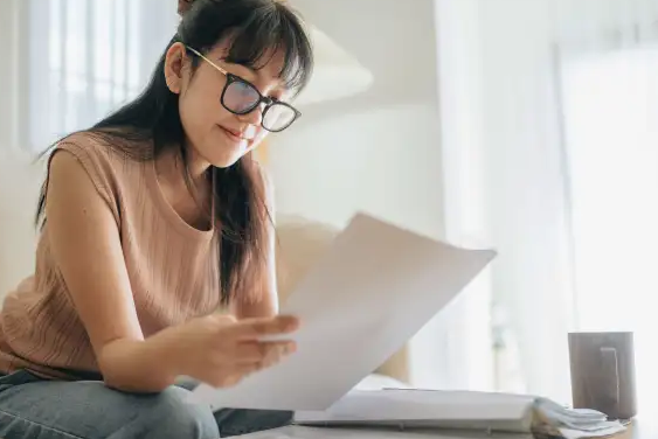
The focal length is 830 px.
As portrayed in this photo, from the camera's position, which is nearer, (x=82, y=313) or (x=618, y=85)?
(x=82, y=313)

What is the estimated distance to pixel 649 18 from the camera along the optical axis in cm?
253

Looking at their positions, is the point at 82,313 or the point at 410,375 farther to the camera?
the point at 410,375

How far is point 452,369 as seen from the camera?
2359 mm

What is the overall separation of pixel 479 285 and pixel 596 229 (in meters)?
0.40

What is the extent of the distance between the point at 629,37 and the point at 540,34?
304 millimetres

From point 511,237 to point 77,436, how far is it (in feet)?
6.98

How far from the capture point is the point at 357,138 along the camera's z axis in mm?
2514

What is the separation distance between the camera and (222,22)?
3.64ft

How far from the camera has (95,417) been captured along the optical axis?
855mm

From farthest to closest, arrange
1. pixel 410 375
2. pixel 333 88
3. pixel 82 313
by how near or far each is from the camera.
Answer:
pixel 333 88
pixel 410 375
pixel 82 313

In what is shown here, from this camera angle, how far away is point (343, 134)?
2.54 metres

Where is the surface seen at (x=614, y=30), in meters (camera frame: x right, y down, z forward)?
(0.88, -0.58, 2.59)

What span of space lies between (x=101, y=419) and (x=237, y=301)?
413 mm

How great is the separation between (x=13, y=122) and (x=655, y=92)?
5.99 ft

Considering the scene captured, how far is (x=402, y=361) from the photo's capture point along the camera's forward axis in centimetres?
175

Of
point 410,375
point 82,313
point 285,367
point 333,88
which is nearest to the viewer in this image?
point 285,367

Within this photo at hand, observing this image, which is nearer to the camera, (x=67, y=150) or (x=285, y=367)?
(x=285, y=367)

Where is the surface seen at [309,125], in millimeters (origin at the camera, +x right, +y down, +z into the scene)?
(-63, -297, 2620)

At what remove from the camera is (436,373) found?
2.37 meters

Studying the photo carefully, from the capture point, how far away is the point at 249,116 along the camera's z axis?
1.09m

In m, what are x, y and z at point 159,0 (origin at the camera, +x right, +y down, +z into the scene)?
(-0.51, -0.65, 2.46)

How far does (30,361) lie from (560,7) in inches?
85.1
